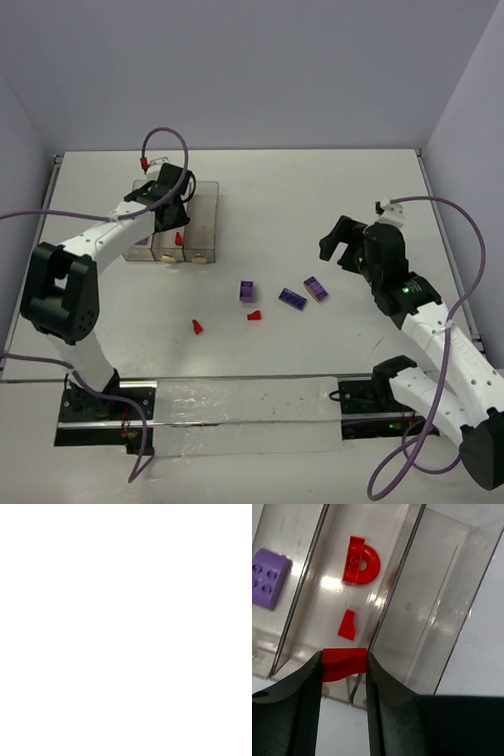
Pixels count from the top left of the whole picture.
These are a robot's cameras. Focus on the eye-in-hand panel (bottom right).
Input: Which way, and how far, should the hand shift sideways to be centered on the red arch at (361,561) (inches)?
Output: Right: 0.6 inches
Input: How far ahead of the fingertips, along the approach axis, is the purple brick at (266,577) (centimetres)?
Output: 9.6 centimetres
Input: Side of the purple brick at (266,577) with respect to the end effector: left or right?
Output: Left
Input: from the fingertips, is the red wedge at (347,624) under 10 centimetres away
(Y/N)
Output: Y
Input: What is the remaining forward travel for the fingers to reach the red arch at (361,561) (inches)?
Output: 4.9 inches
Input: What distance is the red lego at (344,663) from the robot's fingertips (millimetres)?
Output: 12 millimetres
